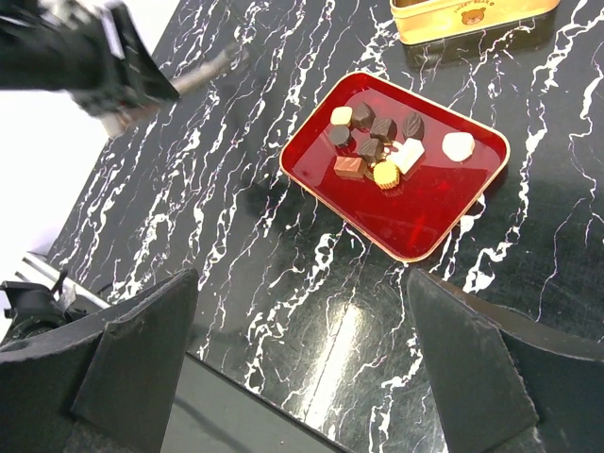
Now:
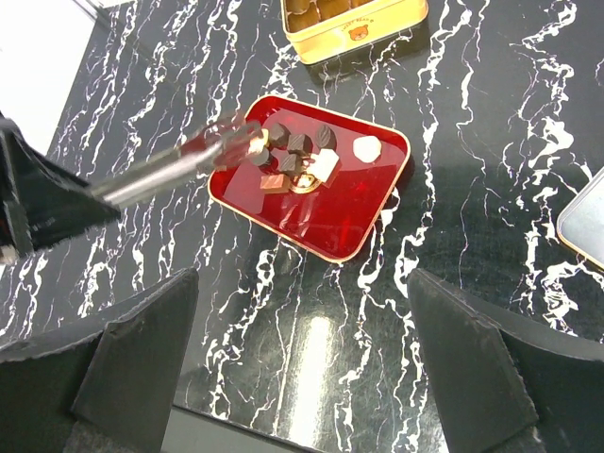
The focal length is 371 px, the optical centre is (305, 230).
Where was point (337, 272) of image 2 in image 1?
[400, 271]
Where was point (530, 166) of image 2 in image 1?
out of view
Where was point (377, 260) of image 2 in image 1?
[447, 268]
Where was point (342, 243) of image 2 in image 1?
[411, 242]
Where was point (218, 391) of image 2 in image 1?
[255, 364]
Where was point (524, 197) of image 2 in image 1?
out of view
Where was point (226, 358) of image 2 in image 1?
[269, 333]
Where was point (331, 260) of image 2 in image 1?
[396, 257]
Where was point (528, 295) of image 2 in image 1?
out of view
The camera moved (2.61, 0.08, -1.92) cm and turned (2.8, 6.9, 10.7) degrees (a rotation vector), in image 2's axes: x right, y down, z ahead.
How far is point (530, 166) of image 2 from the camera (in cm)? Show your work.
In image 1: out of view, so can't triangulate
Estimated depth ~ 37.4 cm
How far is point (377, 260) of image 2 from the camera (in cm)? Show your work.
In image 1: (447, 268)
Lens distortion: small
Corrected for the turn = (447, 268) rotated by (-2.8, -6.9, -10.7) degrees = (405, 262)
Shift in x = 405 - 377 = 28 px
Pixels from centre = 405 - 305 = 100 px
Depth = (focal length * move right - pixels from centre * move ahead) / shift = (371 * 2.61 - 100 * (-1.92)) / 28 = (968.31 - (-192)) / 28 = 1160.31 / 28 = 41.4 cm
